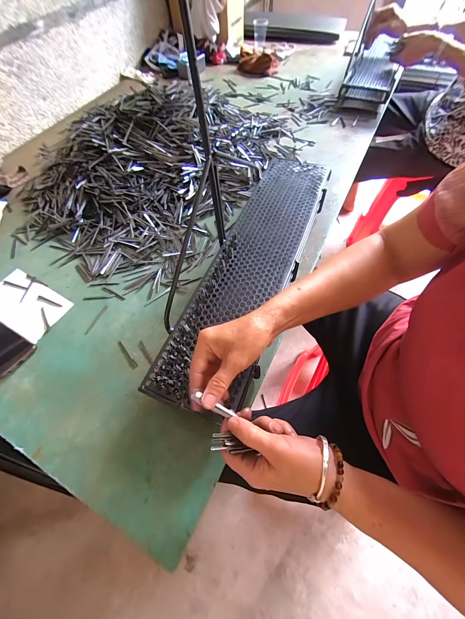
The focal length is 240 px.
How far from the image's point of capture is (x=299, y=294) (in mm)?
304

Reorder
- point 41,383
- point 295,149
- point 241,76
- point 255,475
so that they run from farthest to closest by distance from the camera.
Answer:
point 241,76, point 295,149, point 41,383, point 255,475

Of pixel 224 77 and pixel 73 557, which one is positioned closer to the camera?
pixel 73 557

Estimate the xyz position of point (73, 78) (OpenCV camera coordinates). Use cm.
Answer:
(-62.0, -90.2, 95.1)

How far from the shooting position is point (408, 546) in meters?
0.218

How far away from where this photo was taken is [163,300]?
51.1 cm

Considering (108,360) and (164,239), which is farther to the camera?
(164,239)

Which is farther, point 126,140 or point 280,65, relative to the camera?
point 280,65

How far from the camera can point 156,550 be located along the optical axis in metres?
0.309

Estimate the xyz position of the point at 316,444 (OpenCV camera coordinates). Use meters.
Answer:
(0.090, 0.145, 0.262)

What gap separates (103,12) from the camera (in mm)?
977

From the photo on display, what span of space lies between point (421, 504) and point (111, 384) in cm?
44.8

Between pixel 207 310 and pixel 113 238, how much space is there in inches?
14.06

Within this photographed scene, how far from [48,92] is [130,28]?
21.68 inches

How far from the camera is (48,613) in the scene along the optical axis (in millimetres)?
725

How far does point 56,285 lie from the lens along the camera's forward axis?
55.1 centimetres

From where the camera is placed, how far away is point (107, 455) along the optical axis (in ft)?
1.236

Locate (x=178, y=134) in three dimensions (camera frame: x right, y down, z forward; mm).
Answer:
(-148, -480, 671)

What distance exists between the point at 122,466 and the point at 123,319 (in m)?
0.256

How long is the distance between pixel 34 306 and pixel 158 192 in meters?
0.399

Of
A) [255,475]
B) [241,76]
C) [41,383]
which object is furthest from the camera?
[241,76]

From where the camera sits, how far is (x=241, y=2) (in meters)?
1.227

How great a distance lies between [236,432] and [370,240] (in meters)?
0.311
